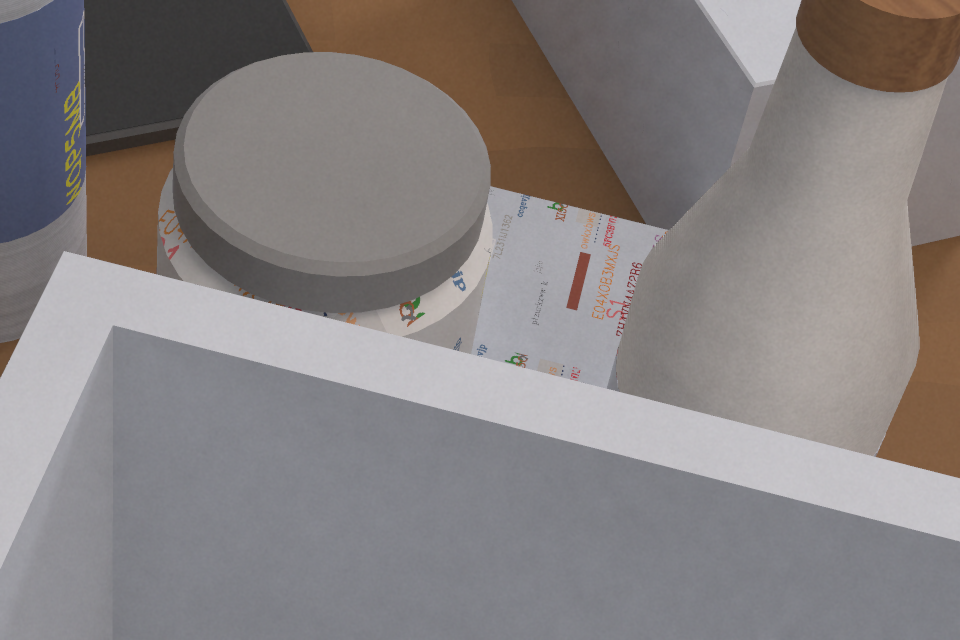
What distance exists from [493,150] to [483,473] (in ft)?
1.168

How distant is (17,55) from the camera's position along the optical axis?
50.7 cm

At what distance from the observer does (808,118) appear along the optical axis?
14.97 inches

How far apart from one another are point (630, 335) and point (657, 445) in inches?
5.36

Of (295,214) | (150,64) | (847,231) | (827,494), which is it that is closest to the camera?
(827,494)

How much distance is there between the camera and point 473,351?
0.562 meters

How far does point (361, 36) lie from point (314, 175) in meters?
0.262

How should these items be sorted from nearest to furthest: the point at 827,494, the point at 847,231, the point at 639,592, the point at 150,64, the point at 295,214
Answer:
1. the point at 827,494
2. the point at 639,592
3. the point at 847,231
4. the point at 295,214
5. the point at 150,64

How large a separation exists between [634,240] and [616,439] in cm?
30.0

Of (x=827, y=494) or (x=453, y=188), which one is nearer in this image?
(x=827, y=494)

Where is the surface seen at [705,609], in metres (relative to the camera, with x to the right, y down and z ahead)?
(0.035, 0.044, 0.322)

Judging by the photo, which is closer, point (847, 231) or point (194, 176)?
point (847, 231)

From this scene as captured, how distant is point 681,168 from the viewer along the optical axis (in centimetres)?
61.3

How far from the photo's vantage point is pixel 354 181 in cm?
43.1

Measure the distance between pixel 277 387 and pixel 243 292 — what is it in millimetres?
125

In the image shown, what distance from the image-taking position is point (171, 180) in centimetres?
45.0

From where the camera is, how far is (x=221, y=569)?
342mm

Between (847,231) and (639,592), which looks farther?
(847,231)

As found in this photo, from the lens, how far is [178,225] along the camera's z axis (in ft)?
1.440

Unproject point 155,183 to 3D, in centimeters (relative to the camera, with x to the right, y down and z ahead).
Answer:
(-9.7, -4.1, 62.8)

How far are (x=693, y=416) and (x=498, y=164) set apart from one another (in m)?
0.354

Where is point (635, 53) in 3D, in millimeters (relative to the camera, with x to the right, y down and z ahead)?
(46, -79, 626)

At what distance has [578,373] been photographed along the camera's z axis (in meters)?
0.562
